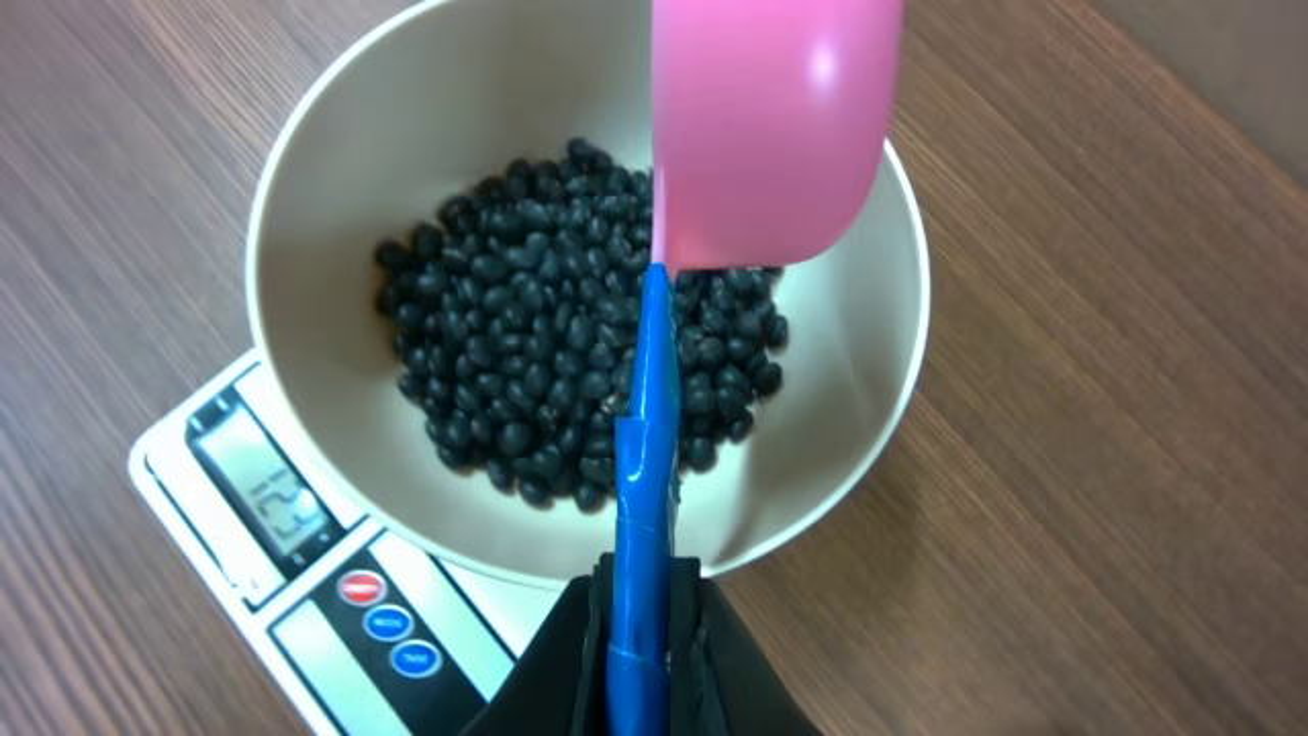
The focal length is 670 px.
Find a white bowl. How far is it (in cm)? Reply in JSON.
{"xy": [479, 80], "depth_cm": 20.1}
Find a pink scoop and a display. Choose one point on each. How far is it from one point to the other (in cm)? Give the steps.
Pink scoop: pixel (773, 68), depth ≈ 10.1 cm
Display: pixel (266, 483), depth ≈ 22.0 cm
Offset in the image plane ≈ 16.9 cm
Depth offset = 22.0 − 10.1 = 11.9 cm
Total distance = √(offset in the image plane² + depth offset²) = √(16.9² + 11.9²) = 20.7 cm
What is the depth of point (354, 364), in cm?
18.7
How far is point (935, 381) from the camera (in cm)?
27.2
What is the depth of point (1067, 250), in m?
0.30
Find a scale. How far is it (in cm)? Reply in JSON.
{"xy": [389, 634], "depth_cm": 21.0}
